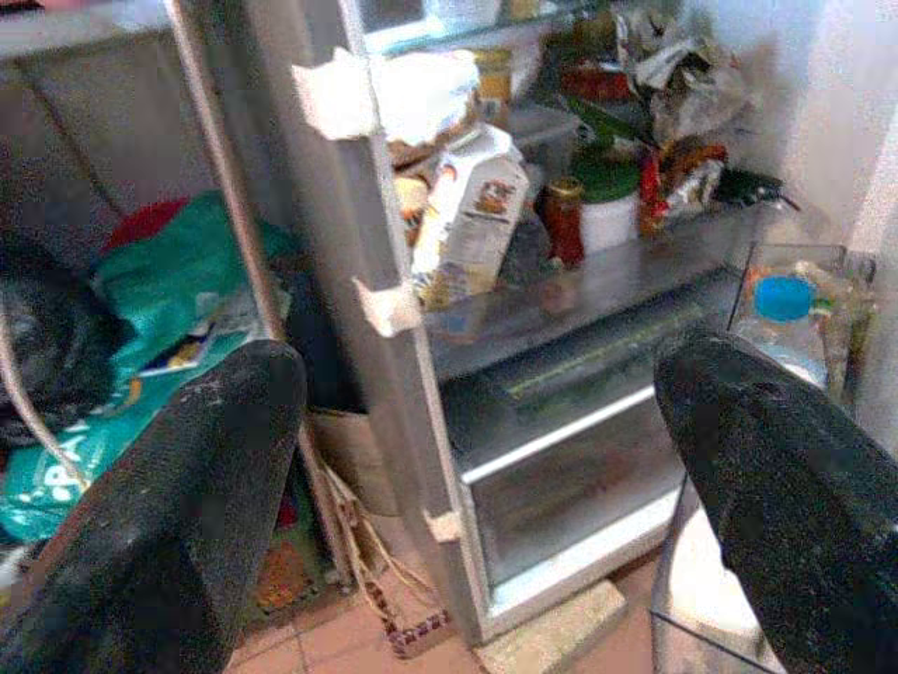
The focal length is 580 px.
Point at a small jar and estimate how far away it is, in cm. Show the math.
Pixel: (563, 207)
Endpoints: (562, 177), (564, 264)
Size in pixels = sqrt((564 - 562)**2 + (264 - 177)**2) = 87 px
Physical size ~ 9.8 cm
Depth = focal length * physical size / size in pixels = 580 * 9.8 / 87 = 65.3 cm
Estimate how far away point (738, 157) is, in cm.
68.8
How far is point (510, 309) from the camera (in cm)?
66.6
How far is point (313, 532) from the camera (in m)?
0.822
